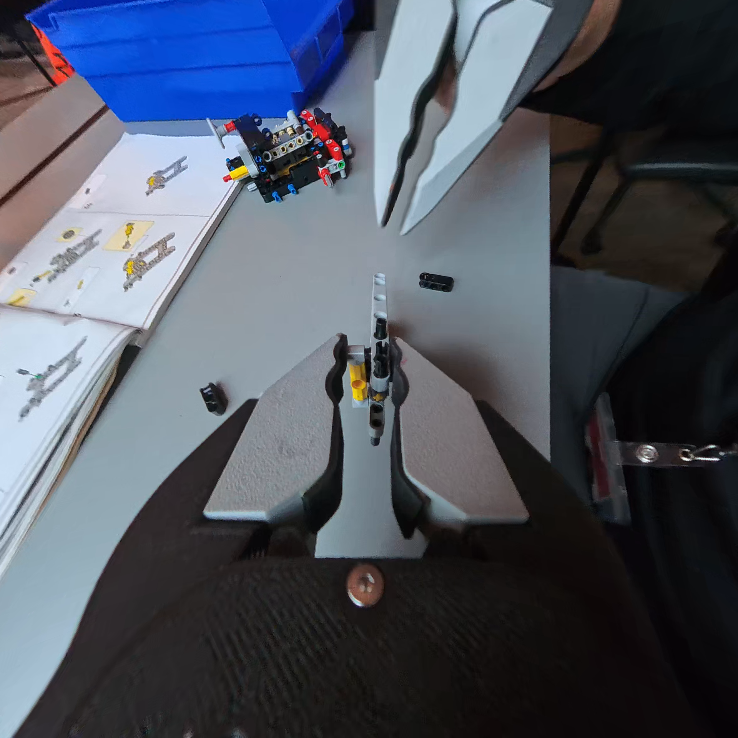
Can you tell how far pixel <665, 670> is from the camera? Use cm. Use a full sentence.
The distance from the camera to pixel <665, 670> is 4.5 centimetres.
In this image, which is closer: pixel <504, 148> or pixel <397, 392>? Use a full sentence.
Depth-wise, of pixel <504, 148> and pixel <397, 392>, the nearer is pixel <397, 392>.
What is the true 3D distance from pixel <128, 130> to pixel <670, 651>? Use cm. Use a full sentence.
The 3D distance between pixel <128, 130> and pixel <670, 651> comes to 72.4 centimetres.
